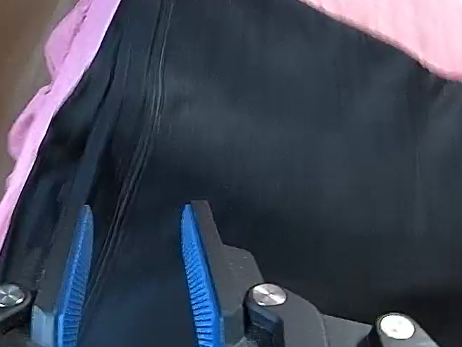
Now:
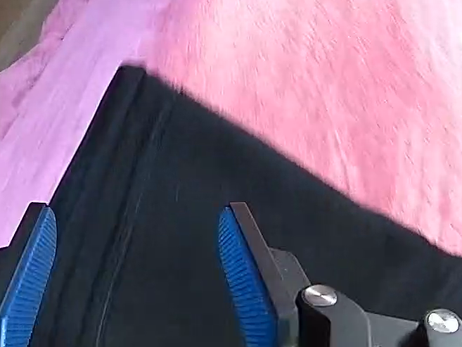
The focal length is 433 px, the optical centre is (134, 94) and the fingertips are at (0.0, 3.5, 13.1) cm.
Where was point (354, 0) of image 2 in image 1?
out of view
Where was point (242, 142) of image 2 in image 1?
out of view
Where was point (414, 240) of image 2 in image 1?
[390, 50]
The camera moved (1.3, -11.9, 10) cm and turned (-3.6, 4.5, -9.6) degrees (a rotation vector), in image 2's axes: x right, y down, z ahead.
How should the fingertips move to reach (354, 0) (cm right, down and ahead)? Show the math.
In image 1: out of view, so can't triangulate
Depth by eye ≈ 29.4 cm
Right of the camera ≈ 16.8 cm
Down from the camera ≈ -7.2 cm
Offset = (right, down, depth) − fingertips = (16.8, -7.2, 29.4) − (0.0, 3.5, 13.1) = (16.8, -10.7, 16.3) cm
Between the fingers? no
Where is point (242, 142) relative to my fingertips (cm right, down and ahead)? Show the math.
In image 1: out of view, so can't triangulate
Depth by eye ≈ 19.5 cm
Right of the camera = (x − centre x) × depth ÷ focal length = (242 − 134) × 19.5 ÷ 433 = 4.9 cm
Down from the camera = (y − centre y) × depth ÷ focal length = (142 − 94) × 19.5 ÷ 433 = 2.2 cm
Offset = (right, down, depth) − fingertips = (4.9, 2.2, 19.5) − (0.0, 3.5, 13.1) = (4.9, -1.3, 6.4) cm
Between the fingers? no
